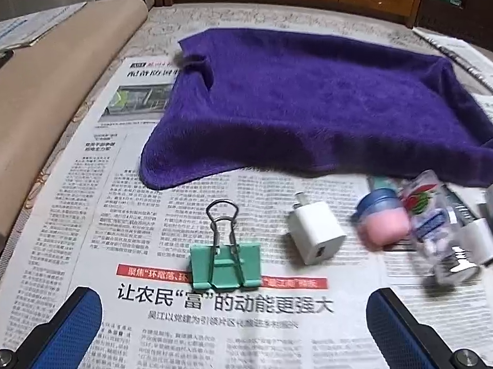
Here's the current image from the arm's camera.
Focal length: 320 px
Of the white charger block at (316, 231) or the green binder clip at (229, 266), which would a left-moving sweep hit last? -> the green binder clip
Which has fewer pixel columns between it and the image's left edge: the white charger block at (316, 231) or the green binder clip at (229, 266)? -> the green binder clip
